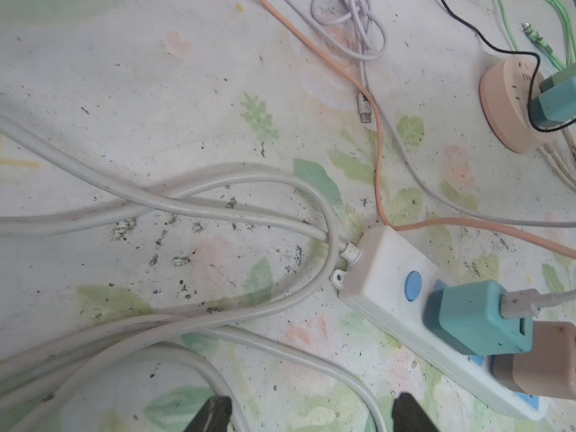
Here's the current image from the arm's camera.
> Project the centers of the strip at [381, 262] and the teal plug at [476, 317] onto the image's horizontal axis. Which end of the resulting interval, right or left, comes from the teal plug at [476, 317]?
Right
> Were the strip at [381, 262] moved across to the gripper's other side, would it appear right of the gripper in the image?
No
